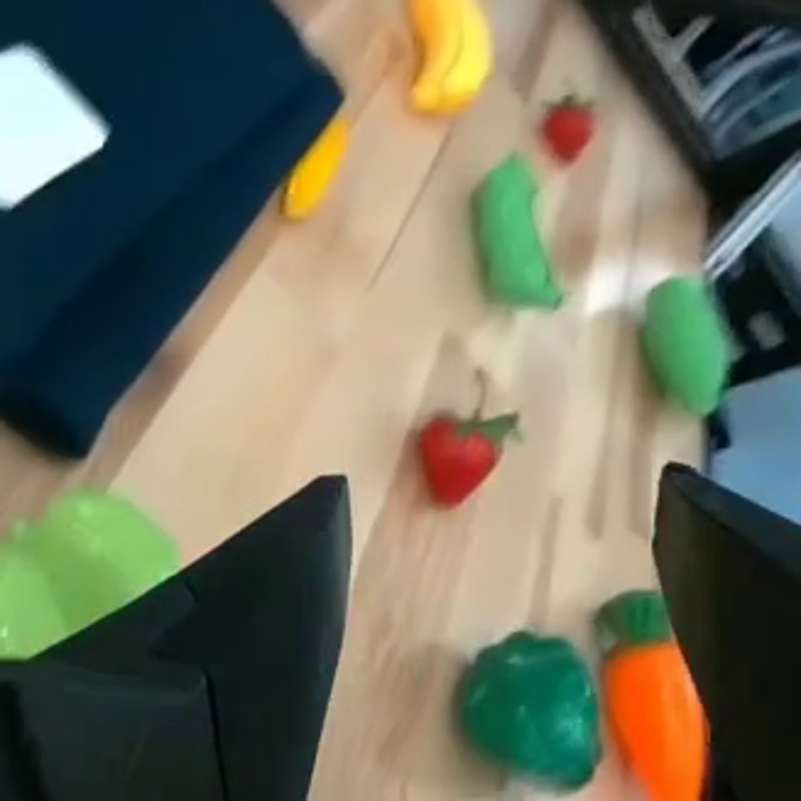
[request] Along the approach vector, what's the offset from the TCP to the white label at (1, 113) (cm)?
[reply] Approximately 13.0 centimetres.
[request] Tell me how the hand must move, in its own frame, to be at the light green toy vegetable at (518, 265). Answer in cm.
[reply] 3.4 centimetres right, 2.9 centimetres down and 28.0 centimetres forward.
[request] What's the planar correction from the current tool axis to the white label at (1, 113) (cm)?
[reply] 12.6 centimetres left and 4.7 centimetres up.
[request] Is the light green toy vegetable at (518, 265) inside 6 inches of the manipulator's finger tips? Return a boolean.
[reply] False
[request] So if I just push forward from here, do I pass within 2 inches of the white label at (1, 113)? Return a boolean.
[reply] False
